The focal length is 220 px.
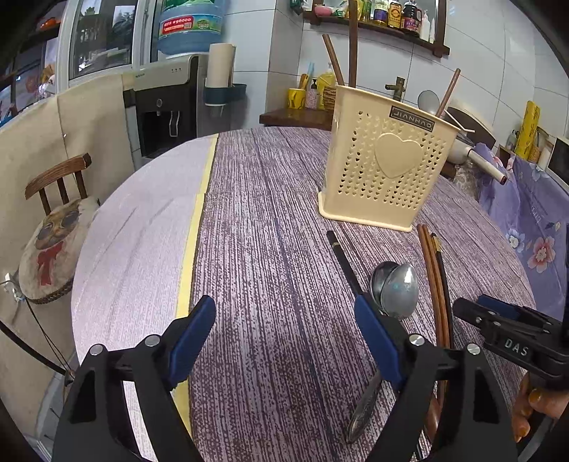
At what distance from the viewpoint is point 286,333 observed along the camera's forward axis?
0.493 ft

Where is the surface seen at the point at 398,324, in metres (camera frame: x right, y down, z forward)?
(0.048, 0.036, 0.079)

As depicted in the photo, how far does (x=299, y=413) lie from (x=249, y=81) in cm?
98.2

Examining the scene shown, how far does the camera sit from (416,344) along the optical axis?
0.209ft

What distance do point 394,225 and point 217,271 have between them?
8.68 inches

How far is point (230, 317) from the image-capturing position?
0.154 metres

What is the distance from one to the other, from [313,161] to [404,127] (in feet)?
0.740

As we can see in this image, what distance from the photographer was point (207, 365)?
4.87 inches

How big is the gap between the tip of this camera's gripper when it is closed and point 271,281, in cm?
5.5

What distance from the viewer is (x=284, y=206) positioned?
27.1 centimetres

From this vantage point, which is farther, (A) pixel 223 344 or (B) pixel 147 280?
(B) pixel 147 280

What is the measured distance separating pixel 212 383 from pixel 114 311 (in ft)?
0.345

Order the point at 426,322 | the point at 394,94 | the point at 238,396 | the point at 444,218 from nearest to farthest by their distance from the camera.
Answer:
1. the point at 238,396
2. the point at 426,322
3. the point at 444,218
4. the point at 394,94

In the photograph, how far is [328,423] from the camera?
0.331ft

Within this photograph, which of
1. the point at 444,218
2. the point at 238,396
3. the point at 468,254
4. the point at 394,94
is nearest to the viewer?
the point at 238,396

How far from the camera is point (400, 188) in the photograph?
0.730 ft

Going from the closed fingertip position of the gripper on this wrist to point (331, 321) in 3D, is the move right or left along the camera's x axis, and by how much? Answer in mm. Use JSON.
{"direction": "right", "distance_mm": 37}

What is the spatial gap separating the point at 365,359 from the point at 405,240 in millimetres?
168

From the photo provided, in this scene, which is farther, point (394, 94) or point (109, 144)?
point (394, 94)

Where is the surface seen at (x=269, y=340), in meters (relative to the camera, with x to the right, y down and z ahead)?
(-0.011, 0.073, 0.145)

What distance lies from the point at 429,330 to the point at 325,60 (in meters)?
1.242

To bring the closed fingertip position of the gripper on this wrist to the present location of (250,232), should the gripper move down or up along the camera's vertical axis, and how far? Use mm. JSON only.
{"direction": "up", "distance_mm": 41}

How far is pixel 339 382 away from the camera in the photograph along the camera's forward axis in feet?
0.406

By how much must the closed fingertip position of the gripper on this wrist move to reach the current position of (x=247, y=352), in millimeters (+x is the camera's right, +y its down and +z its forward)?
(-26, 45, 5)

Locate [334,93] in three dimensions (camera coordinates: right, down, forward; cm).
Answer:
(18.6, -54.4, 67.5)

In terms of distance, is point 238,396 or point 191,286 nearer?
point 238,396

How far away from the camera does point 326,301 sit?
0.174 meters
